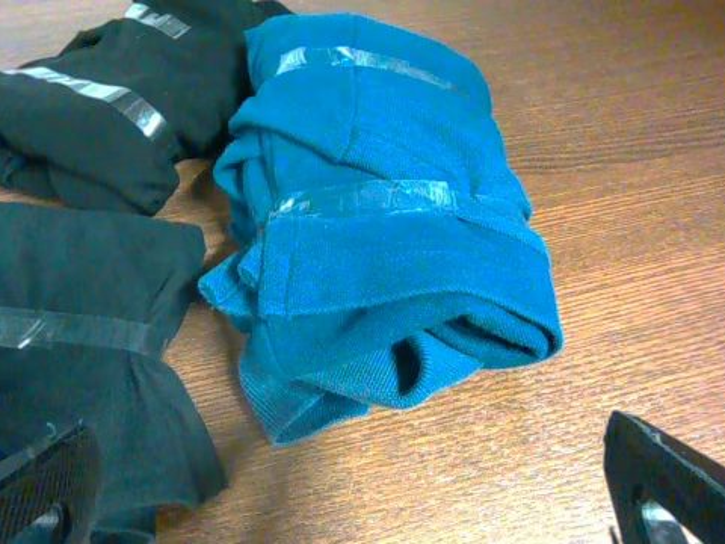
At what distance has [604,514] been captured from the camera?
89mm

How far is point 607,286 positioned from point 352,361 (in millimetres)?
151

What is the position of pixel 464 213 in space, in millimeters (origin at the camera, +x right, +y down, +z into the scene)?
(39, -23, 193)

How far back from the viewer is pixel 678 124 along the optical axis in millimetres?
329

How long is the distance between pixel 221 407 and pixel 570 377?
0.152 metres

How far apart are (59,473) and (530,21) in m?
0.441

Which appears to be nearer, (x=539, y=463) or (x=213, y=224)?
(x=539, y=463)

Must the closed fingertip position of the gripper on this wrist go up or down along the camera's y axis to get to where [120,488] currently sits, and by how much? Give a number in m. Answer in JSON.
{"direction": "down", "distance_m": 0.036}

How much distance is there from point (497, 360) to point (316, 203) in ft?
0.299

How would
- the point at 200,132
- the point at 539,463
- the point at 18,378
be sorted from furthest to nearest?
the point at 200,132, the point at 539,463, the point at 18,378

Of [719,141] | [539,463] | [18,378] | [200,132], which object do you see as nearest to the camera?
[18,378]

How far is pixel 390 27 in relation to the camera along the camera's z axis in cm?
25.0

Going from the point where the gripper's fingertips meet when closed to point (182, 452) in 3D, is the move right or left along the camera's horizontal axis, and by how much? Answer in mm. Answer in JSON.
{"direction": "left", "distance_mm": 58}

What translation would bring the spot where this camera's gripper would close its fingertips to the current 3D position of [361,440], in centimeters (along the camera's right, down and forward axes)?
(0.6, 3.4, 10.4)

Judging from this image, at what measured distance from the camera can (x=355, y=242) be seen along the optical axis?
17.9 centimetres

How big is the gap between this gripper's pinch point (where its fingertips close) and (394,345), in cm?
8.3

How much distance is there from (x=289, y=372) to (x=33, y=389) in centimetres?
9.0

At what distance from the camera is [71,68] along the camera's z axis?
258 mm

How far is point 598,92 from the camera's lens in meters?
0.346

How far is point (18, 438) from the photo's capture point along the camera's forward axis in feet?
0.500

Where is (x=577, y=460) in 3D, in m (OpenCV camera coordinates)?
(0.085, 0.075, 0.200)

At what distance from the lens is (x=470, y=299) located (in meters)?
0.167

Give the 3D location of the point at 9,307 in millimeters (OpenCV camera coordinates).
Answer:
(-139, 14, 183)

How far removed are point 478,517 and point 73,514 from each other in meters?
0.149

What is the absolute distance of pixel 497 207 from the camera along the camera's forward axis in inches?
8.01

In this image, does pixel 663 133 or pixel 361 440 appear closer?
pixel 361 440

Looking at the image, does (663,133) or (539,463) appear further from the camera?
(663,133)
